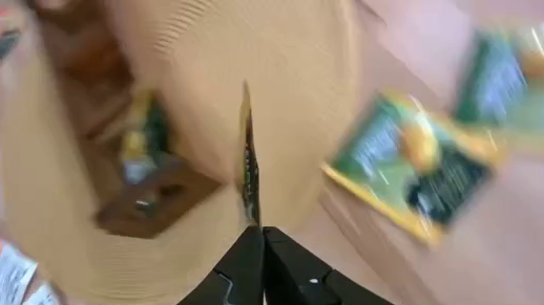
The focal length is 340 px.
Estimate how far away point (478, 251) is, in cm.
18.0
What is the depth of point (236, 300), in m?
0.062
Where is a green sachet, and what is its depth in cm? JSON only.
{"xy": [413, 166], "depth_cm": 19.8}
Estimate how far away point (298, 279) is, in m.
0.071
